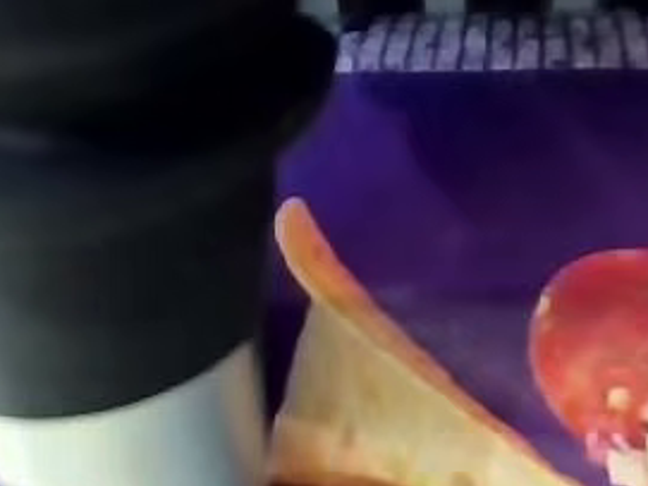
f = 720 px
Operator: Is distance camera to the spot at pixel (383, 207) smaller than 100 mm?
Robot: yes
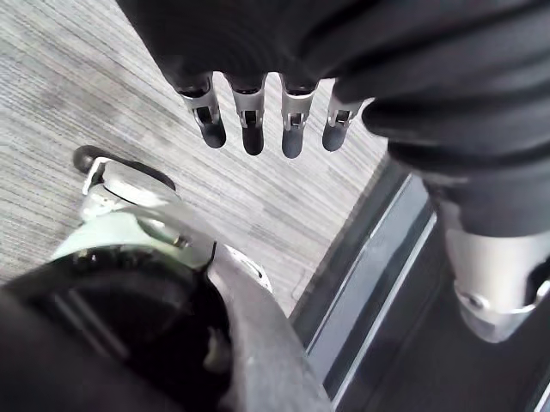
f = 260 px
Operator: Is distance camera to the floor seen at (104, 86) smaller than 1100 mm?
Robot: yes
